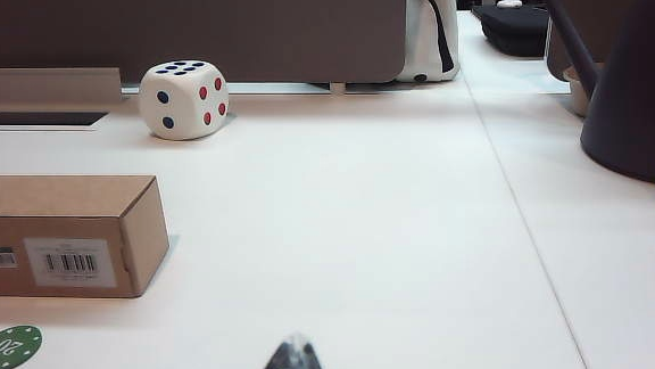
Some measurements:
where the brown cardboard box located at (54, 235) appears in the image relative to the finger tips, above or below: above
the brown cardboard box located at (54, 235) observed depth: 35.5 cm
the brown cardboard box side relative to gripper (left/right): left
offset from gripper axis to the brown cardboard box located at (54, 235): 19.4 cm to the left, 15.7 cm down
